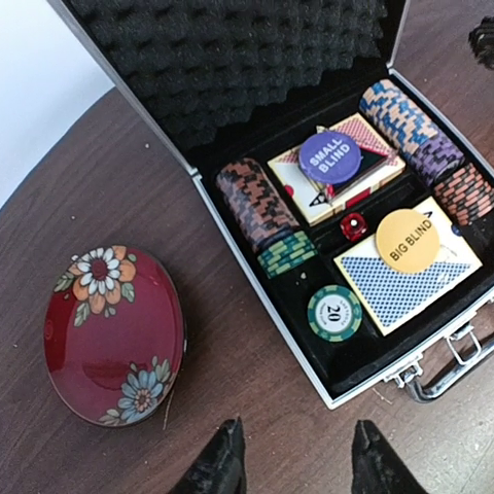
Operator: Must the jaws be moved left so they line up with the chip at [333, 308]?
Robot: no
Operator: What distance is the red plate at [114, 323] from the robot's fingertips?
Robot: 9.3 in
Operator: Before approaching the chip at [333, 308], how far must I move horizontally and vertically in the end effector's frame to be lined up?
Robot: right: 1.0 in, down: 1.7 in
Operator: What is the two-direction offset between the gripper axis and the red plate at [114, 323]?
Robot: left: 6.2 in, down: 3.0 in
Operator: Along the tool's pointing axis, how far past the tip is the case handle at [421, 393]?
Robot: 3.7 in
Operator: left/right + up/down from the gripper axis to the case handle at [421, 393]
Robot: right: 3.4 in, down: 3.4 in
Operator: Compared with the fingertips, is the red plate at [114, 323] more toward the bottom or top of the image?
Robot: top
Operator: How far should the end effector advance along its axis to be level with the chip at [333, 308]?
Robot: 5.6 in
